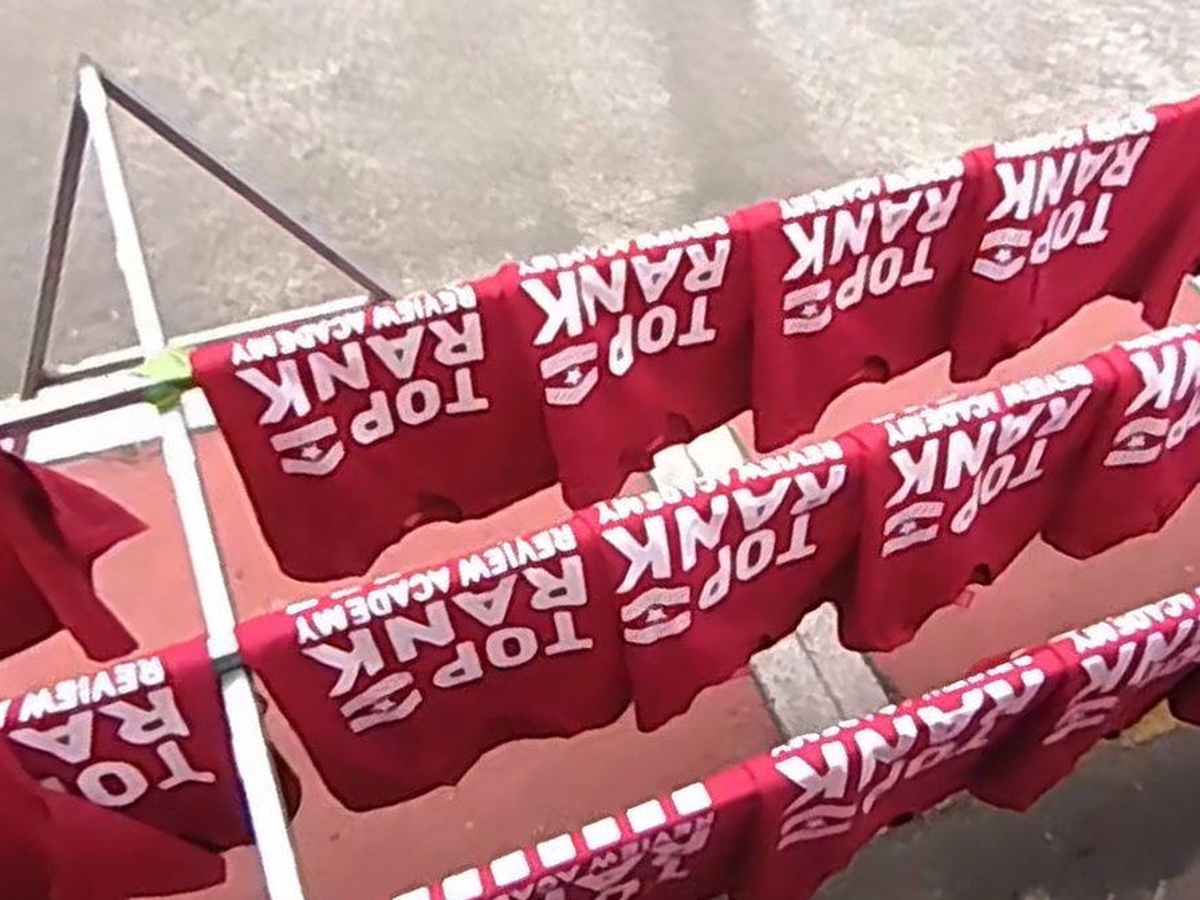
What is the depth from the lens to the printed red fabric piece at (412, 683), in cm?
101.4
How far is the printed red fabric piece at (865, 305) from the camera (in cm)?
132.6
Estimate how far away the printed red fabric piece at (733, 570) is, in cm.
107.4
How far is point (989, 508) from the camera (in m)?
1.121
